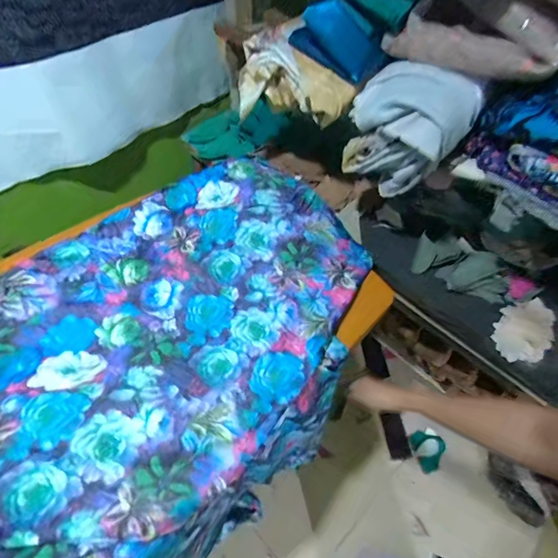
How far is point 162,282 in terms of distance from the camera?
22.40 inches

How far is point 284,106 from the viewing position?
2.344 feet

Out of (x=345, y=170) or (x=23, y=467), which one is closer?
(x=23, y=467)

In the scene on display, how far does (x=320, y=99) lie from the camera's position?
61.7 cm

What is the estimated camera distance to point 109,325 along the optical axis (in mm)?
527

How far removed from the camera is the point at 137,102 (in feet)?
3.13

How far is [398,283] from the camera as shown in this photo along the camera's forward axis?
0.73 meters

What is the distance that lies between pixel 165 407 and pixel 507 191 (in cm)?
58.5

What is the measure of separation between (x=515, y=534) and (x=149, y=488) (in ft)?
3.69

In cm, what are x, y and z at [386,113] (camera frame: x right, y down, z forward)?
(16.6, -25.6, 54.9)

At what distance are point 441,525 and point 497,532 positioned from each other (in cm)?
14.9

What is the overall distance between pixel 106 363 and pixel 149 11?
2.711 ft

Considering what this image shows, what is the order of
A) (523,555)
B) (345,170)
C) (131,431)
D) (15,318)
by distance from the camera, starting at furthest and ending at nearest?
(523,555)
(345,170)
(15,318)
(131,431)

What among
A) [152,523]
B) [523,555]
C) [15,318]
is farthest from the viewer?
[523,555]

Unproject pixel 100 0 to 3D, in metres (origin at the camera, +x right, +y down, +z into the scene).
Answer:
(-0.356, -0.556, 0.710)

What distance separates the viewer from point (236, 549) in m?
0.95

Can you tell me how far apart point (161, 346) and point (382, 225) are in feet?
1.82

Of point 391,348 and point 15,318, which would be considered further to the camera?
point 391,348

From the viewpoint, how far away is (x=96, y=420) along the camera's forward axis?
43.7cm

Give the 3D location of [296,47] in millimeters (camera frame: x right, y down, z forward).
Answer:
(32, -419, 641)

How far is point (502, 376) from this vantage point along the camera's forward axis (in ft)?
2.20

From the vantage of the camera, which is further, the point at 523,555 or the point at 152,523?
the point at 523,555

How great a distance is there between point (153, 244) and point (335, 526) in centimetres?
97.1
